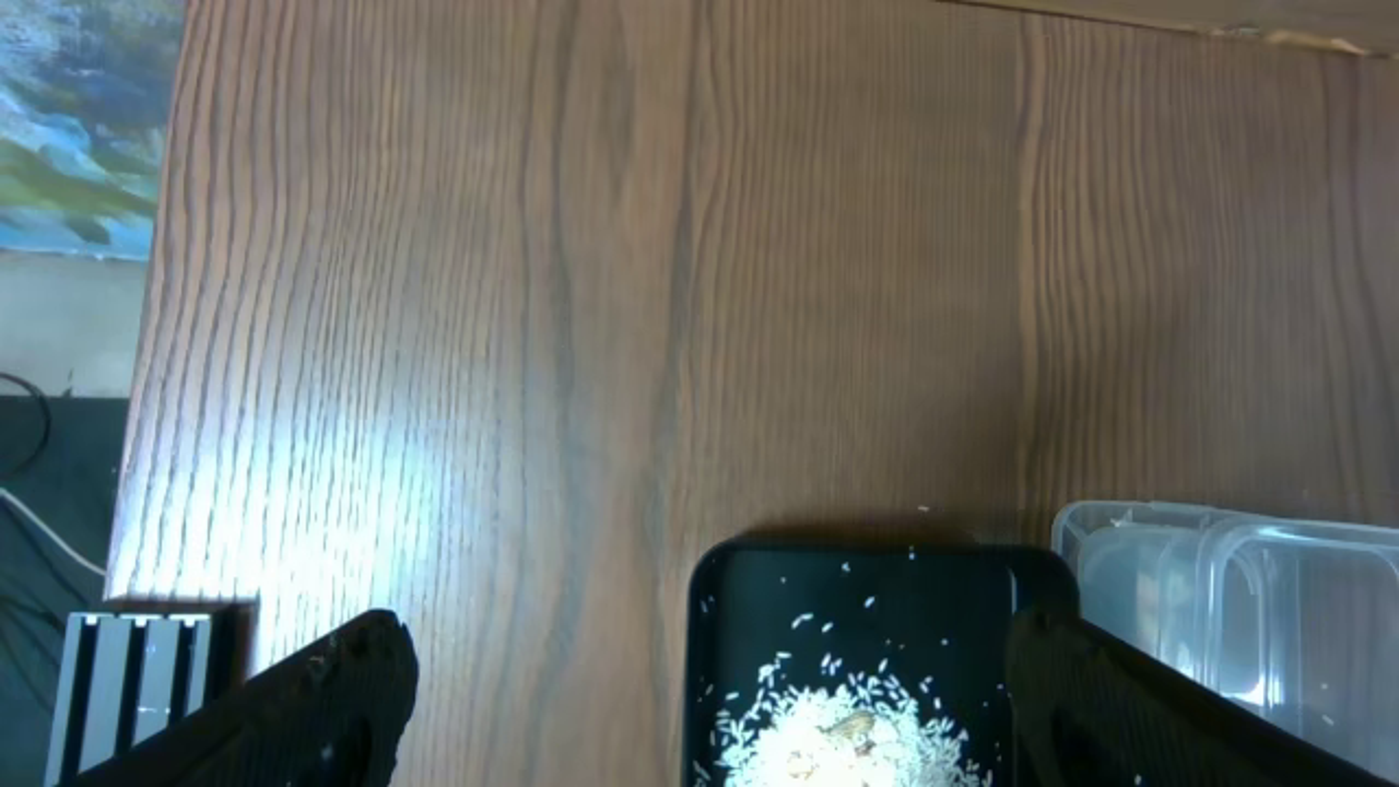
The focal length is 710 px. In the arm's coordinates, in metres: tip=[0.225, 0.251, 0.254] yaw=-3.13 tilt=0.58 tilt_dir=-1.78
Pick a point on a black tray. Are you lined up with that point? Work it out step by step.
Black tray: pixel (949, 593)
Going straight down, the gripper lands at: (627, 520)
Offset right in the picture: about 0.168 m
Offset up in the picture: about -0.038 m
Picture right, in the arm's axes = (cos(yaw), sin(yaw)) = (cos(-3.13), sin(-3.13)) = (-1.000, -0.012)
Picture up, in the arm's axes = (-sin(yaw), cos(yaw)) = (0.012, -1.000)
Move = offset right * picture right + offset up * picture up = 0.168 * (-1.000, -0.012) + (-0.038) * (0.012, -1.000) = (-0.168, 0.036) m
New position = tip + move = (0.225, 0.251) + (-0.168, 0.036) = (0.057, 0.287) m
Distance to move = sqrt((-0.168)^2 + 0.036^2) = 0.172 m
Lined up (within 0.02 m)? 0.172 >= 0.02, so no
